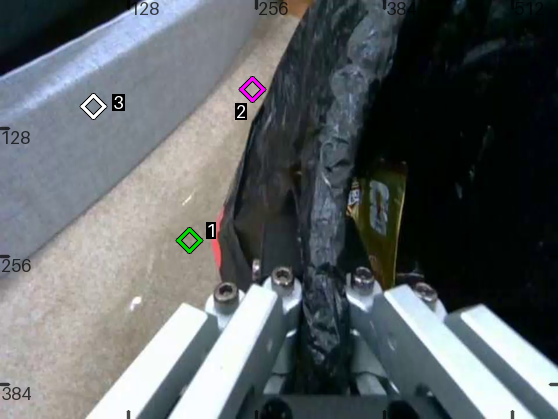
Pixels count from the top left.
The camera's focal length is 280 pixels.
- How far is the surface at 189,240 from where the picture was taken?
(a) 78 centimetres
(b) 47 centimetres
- b
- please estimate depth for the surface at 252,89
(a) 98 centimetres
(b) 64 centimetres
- b
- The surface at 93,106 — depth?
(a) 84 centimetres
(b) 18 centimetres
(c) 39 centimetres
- c
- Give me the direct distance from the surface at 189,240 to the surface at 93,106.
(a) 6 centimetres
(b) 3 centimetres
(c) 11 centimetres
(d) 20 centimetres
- d
